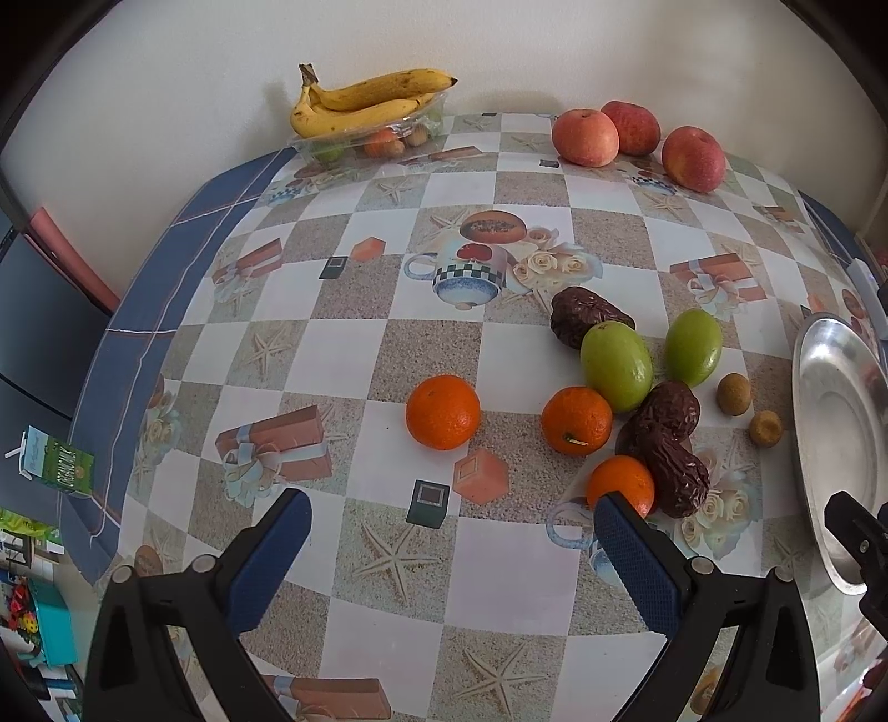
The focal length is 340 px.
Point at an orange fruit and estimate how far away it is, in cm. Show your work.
Location: (442, 407)
Endpoints: (405, 412), (480, 412)
Span in pixels = 480 - 405 = 75 px
Real span ≈ 3.7 cm
Depth = focal length × real span / span in pixels = 340 × 3.7 / 75 = 16.8 cm
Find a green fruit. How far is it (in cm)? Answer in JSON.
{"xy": [615, 357], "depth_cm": 15.3}
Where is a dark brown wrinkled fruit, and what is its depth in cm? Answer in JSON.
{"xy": [578, 309], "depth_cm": 17.6}
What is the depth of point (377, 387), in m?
0.208
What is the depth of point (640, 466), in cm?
14.1
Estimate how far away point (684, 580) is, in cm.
5.7
